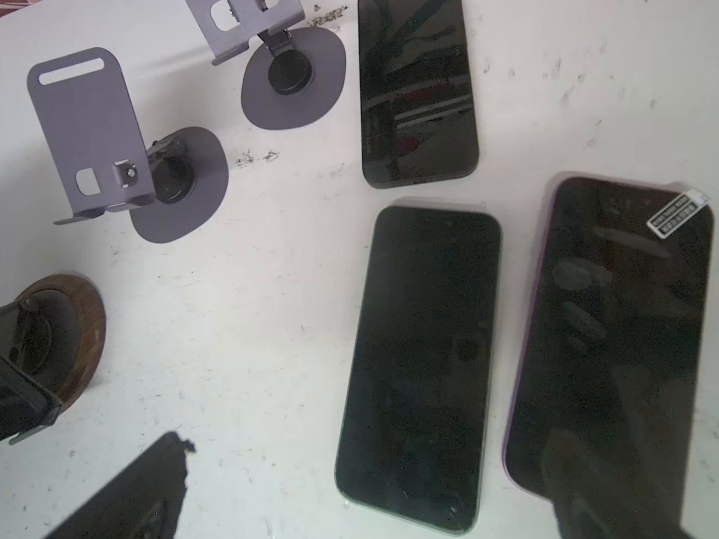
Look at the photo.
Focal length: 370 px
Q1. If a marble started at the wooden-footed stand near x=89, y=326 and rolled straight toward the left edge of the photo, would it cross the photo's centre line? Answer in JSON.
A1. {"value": "no"}

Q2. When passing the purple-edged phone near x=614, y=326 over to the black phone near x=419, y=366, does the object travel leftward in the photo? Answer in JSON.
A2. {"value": "yes"}

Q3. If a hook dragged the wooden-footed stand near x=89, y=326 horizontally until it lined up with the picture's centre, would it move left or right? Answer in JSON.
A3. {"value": "right"}

